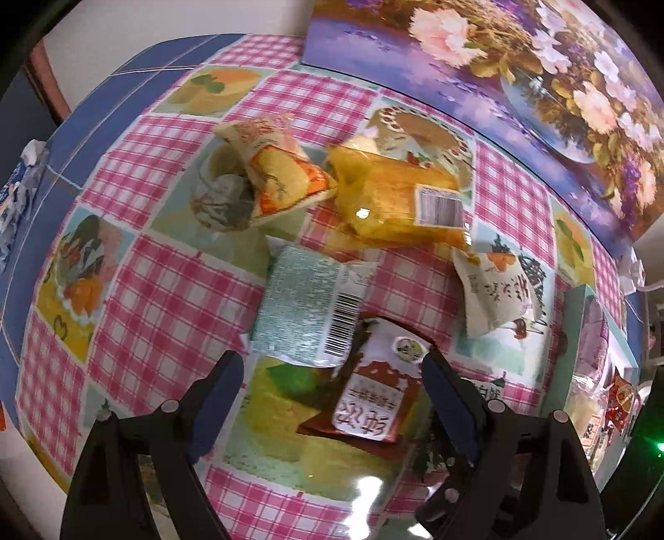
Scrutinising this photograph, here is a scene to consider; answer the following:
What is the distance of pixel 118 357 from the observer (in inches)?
5.06

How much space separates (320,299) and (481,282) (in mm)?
113

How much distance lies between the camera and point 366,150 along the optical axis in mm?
149

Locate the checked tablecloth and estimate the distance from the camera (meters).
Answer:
[165, 290], 0.146 meters

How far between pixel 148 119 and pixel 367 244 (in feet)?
0.918

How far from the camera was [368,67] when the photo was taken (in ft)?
0.694

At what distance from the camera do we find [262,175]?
0.138 m

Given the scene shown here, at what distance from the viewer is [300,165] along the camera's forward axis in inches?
5.62

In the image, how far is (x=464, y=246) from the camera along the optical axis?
0.162m

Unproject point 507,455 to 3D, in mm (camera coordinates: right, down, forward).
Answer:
(49, 47, 46)

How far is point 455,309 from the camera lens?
16.6cm

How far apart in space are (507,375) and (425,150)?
0.690 ft

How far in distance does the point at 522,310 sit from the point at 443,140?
18.0 cm

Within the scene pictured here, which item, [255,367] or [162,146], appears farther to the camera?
[162,146]

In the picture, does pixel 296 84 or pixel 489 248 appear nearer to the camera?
pixel 489 248

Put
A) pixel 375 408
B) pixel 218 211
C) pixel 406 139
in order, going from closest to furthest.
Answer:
pixel 375 408 < pixel 218 211 < pixel 406 139

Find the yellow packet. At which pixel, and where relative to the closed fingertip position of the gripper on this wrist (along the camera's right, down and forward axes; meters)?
[398,199], offset (0.036, -0.080, -0.003)

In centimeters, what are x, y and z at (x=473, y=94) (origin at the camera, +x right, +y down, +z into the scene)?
(16.0, -21.4, 19.2)

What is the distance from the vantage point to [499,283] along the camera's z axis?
0.507 feet
